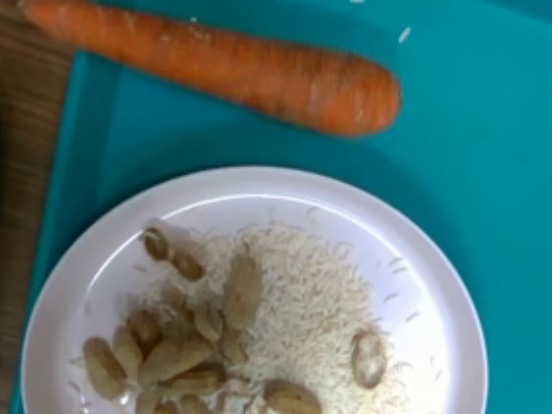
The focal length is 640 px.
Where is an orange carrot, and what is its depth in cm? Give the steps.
Position in the image: (323, 89)
Endpoints: (48, 35), (399, 105)
Apparent size = √((399 - 48)² + (105 - 35)²) = 358 px
Actual size ≈ 12.1 cm
Distance from the camera = focal length · actual size / apparent size = 640 · 12.1 / 358 = 21.6 cm
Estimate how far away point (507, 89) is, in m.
0.249
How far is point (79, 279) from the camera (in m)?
0.247
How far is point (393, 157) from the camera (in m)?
0.253
